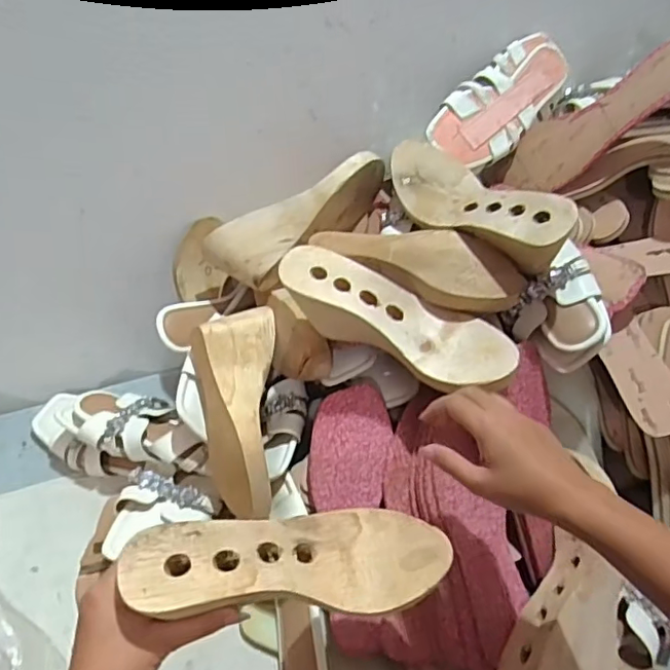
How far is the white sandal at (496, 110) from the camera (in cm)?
71.6
